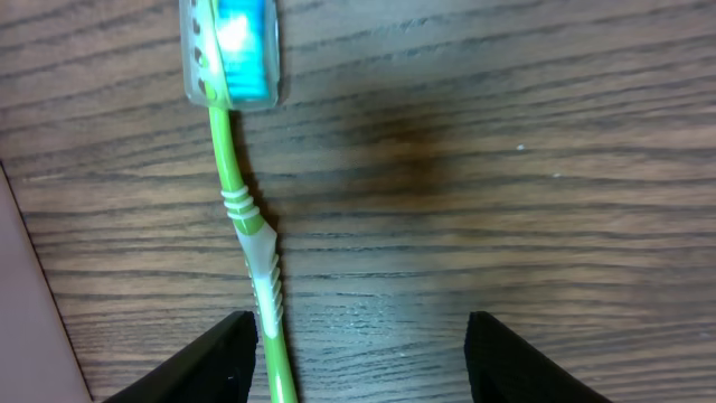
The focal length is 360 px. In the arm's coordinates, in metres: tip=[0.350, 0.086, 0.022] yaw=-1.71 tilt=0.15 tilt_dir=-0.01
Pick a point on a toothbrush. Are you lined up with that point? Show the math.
Toothbrush: pixel (229, 28)
Going straight down, the gripper lands at: (356, 276)
Offset right in the image ≈ -0.033 m
Offset up in the image ≈ 0.077 m
Image right, in the arm's axes = (cos(yaw), sin(yaw)) = (cos(-1.71), sin(-1.71)) = (-0.139, -0.990)
Image up, in the arm's axes = (-sin(yaw), cos(yaw)) = (0.990, -0.139)
Move = offset right × image right + offset up × image up = -0.033 × (-0.139, -0.990) + 0.077 × (0.990, -0.139) = (0.081, 0.022) m
Target = tip + move = (0.350, 0.086) + (0.081, 0.022) = (0.431, 0.108) m
Length of the move = √(0.081² + 0.022²) = 0.084 m
Lined up (within 0.02 m)? 0.084 ≥ 0.02, so no
